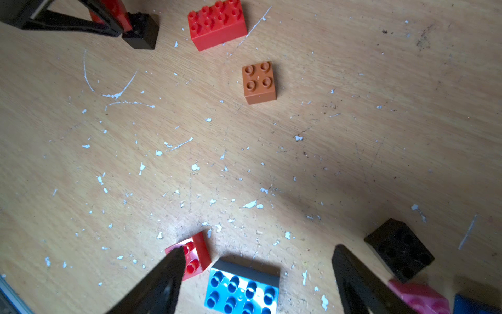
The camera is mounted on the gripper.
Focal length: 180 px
To line up with the pink brick near (418, 299), the gripper must shift right.
To line up with the long light blue brick near (242, 290), the gripper must shift left.
To line up with the little red brick near (195, 255), the gripper must shift left.
Per the wrist feed, pointing the jaws at the long light blue brick near (242, 290) needs a move down.
The fingertips would draw even with the little red brick near (195, 255) after a forward move of 45 mm.
In the tool frame, the up-or-down offset from the tool line to the pink brick near (418, 299) is 63 mm down.
